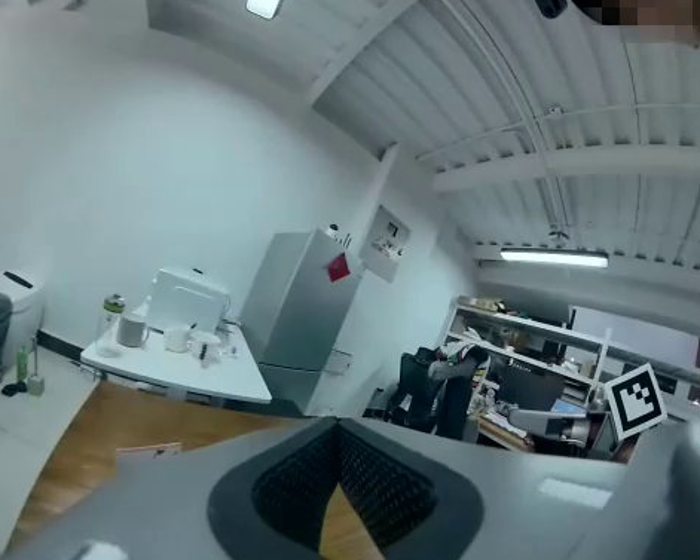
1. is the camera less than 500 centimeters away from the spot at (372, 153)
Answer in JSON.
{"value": true}
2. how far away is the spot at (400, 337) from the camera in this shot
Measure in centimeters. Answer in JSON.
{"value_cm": 243.9}
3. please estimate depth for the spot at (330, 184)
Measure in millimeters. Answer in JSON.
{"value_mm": 1951}
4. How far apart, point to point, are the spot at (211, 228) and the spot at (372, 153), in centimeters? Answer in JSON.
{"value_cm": 168.5}
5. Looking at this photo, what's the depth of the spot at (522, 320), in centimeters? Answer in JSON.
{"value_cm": 238.9}
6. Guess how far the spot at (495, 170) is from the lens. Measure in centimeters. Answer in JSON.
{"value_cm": 186.2}
